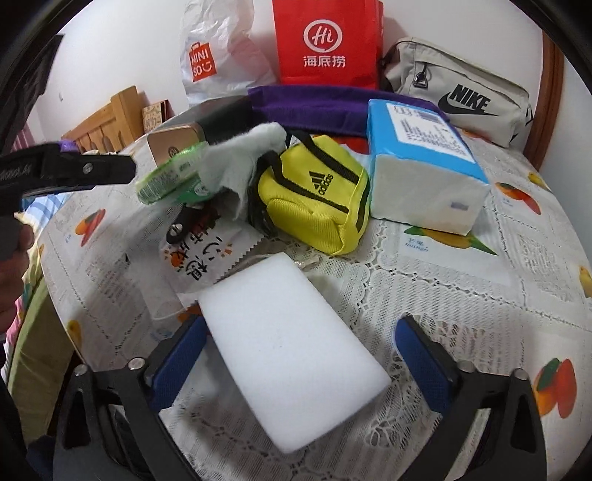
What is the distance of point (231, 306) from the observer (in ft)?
0.317

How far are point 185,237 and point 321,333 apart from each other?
10.8 centimetres

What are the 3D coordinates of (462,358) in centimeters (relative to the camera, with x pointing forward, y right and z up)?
(9.5, 9.2, -6.1)

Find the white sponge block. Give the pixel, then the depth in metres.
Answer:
(292, 352), 0.083 metres

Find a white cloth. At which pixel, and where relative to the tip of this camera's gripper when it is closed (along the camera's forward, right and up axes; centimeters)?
(237,159), offset (-1.1, -3.7, 8.9)

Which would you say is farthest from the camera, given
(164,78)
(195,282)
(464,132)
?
(164,78)

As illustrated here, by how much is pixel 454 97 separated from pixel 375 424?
0.522 meters

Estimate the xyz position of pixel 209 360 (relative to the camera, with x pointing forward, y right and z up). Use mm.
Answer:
(104, -48, -57)

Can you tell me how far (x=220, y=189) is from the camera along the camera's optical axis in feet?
0.377

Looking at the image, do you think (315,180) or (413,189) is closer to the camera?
(413,189)

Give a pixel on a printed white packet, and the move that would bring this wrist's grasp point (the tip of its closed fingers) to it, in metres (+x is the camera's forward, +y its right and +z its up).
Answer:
(200, 255), offset (0.003, -0.063, 0.034)

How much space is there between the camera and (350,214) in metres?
0.139

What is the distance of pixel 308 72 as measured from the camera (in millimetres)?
400

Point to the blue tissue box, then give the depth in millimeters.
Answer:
(422, 163), 120 millimeters

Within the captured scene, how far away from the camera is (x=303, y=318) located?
0.300ft

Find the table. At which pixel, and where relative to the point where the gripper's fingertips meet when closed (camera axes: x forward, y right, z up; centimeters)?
[481, 296], offset (-1.4, 12.0, 0.7)

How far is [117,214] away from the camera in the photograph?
0.190 meters

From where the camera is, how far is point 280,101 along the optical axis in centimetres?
39.0

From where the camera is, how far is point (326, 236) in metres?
0.124

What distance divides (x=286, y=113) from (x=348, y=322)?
26.4cm

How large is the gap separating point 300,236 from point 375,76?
46.0 centimetres

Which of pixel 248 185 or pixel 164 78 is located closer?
pixel 248 185
